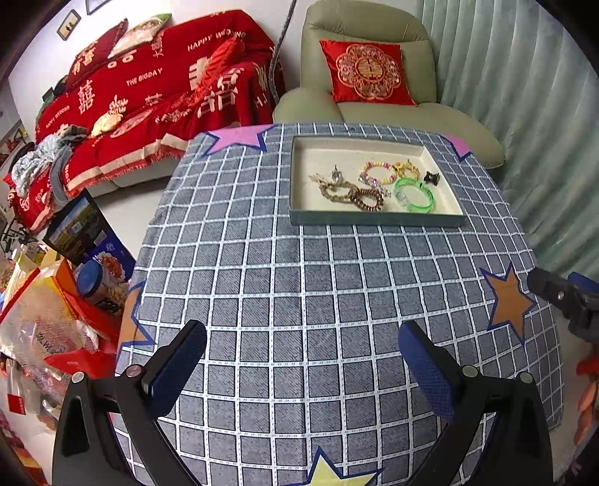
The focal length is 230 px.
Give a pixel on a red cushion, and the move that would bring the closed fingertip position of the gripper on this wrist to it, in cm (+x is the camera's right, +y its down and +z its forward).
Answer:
(369,73), offset (30.2, -85.8, 63.8)

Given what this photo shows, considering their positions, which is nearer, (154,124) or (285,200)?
(285,200)

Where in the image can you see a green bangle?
[414,194]

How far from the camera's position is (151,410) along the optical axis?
51 mm

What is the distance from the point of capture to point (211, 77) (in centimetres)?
75.0

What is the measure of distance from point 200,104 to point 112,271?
2.363ft

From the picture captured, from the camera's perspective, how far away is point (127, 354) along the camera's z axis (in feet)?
0.751

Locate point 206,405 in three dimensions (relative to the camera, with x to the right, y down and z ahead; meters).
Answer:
(-0.111, 0.173, 0.209)

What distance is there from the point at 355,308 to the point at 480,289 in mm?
209

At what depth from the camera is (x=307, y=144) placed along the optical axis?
0.431m

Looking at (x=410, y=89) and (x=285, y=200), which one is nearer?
(x=285, y=200)

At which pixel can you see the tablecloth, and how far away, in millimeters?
(299, 280), 291 millimeters

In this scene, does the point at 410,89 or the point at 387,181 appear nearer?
the point at 387,181

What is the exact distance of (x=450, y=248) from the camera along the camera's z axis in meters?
0.313

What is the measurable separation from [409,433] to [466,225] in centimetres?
34.6

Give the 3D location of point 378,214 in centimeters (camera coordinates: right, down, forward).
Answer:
(10.7, -5.9, 31.1)

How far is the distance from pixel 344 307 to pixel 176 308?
21.9 cm

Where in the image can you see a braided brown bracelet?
(334,188)

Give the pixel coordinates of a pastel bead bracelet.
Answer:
(378, 172)

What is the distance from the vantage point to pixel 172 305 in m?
0.273

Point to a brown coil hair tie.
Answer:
(369,199)

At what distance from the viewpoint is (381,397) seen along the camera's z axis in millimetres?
213

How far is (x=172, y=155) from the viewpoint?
2.871ft
